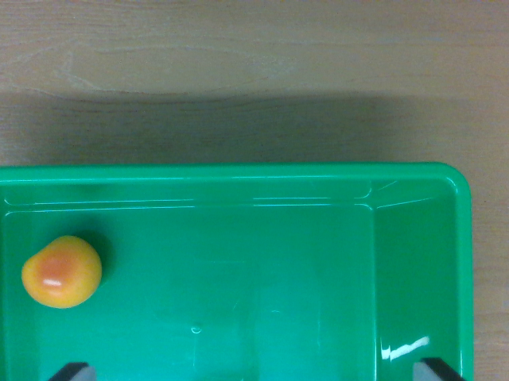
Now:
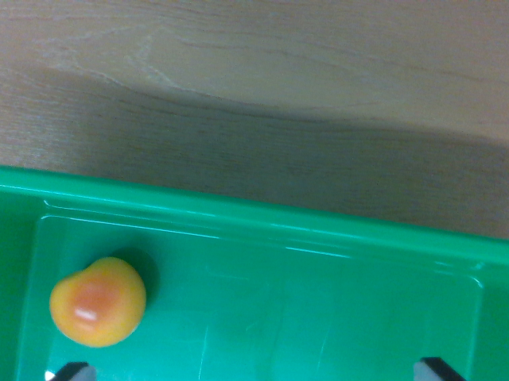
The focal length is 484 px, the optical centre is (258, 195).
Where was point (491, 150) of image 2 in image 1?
[364, 101]
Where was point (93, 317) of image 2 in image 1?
[58, 283]
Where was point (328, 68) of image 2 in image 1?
[221, 55]
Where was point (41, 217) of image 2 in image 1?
[5, 215]
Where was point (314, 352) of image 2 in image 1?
[248, 286]
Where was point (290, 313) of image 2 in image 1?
[224, 259]
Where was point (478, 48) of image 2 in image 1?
[340, 20]
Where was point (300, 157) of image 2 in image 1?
[212, 131]
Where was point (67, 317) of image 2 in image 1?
[38, 287]
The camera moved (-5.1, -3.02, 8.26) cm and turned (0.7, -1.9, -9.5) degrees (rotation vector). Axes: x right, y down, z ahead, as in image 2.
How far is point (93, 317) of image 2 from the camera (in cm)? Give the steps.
Same point in image 1: (58, 283)
Lens distortion: small
Corrected for the turn = (58, 283) rotated by (-0.7, 1.9, 9.5) degrees = (64, 255)
Disparity in y = 255 - 317 = -62 px
Pixels from centre = 255 - 195 = 60 px
Depth = (focal length × move down - pixels from centre × move ahead) / disparity = (484 × (-3.02) - 60 × 8.26) / (-62) = (-1461.68 - 495.6) / (-62) = -1957.28 / (-62) = 31.6 cm
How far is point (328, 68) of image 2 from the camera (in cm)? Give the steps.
Same point in image 1: (221, 55)
Lens distortion: small
Corrected for the turn = (221, 55) rotated by (-0.7, 1.9, 9.5) degrees = (260, 59)
Disparity in x = 260 - 328 = -68 px
Pixels from centre = 260 - 258 = 2 px
Depth = (focal length × move right - pixels from centre × move ahead) / disparity = (484 × (-5.1) - 2 × 8.26) / (-68) = (-2468.4 - 16.52) / (-68) = -2484.92 / (-68) = 36.5 cm
